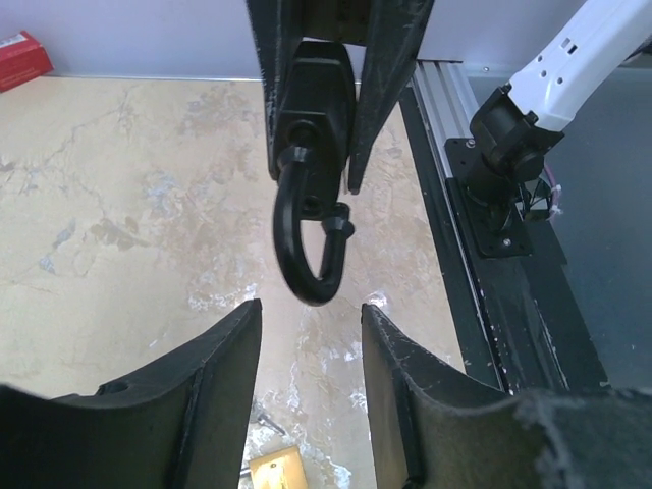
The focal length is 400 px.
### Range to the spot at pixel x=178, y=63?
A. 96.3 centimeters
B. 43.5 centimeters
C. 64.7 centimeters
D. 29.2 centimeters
C.

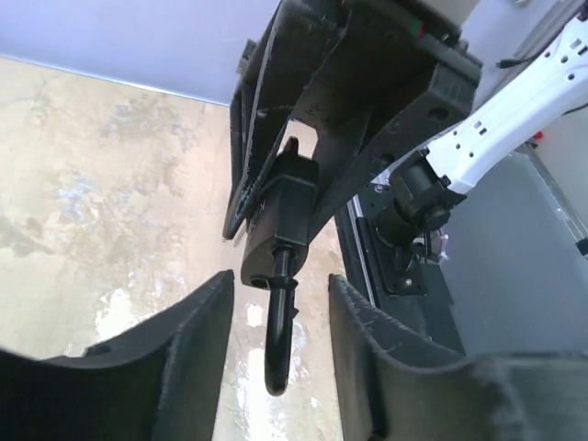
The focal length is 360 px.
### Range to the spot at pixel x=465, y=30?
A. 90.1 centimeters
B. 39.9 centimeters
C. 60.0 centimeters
C.

